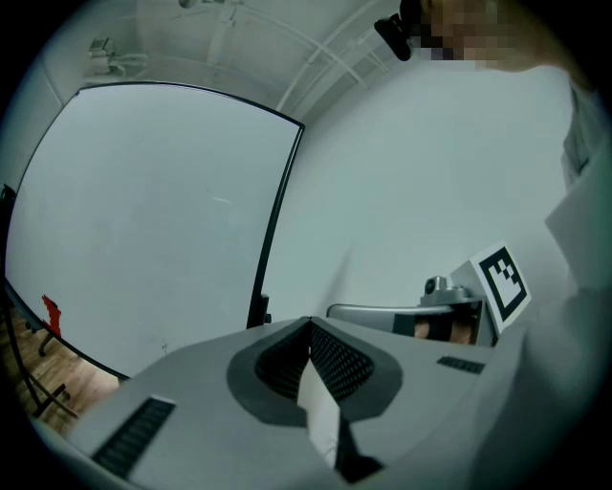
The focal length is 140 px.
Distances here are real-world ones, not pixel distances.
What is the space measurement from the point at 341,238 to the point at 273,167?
572mm

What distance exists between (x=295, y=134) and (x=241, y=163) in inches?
7.79

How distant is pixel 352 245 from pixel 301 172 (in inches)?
46.36

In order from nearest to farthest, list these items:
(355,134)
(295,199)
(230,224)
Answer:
(230,224)
(355,134)
(295,199)

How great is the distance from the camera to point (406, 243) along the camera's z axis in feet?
1.743

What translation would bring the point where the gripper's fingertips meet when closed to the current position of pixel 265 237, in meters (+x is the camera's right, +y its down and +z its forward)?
(-0.112, -0.071, 0.248)

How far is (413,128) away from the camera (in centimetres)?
57.6

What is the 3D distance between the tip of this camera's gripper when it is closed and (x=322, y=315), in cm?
75.6

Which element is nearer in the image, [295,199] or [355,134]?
[355,134]

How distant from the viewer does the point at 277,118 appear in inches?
14.73

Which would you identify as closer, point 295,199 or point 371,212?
point 371,212

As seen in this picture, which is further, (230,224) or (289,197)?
(289,197)

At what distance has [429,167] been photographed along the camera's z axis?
1.626ft

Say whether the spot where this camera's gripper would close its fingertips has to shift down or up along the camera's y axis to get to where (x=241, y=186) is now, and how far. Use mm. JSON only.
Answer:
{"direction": "up", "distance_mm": 212}

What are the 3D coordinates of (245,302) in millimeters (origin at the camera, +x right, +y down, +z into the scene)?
(-165, 158, 358)

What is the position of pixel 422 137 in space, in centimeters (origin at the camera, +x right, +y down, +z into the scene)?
(61.1, -56.7, 53.3)

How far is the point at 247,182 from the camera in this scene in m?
0.360

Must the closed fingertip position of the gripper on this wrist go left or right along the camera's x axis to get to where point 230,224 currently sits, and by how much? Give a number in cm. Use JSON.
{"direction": "left", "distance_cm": 20.5}

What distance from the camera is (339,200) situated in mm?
928

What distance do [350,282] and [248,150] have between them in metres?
0.697

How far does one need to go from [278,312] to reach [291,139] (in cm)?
117.7

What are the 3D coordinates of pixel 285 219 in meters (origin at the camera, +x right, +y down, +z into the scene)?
(-0.223, -0.266, 1.511)

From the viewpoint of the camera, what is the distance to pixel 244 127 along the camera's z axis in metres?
0.347

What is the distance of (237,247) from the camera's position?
0.355 metres

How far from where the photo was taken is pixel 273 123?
372 millimetres

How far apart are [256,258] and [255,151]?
1.007 ft

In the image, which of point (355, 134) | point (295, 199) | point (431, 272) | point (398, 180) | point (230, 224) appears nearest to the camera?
point (230, 224)
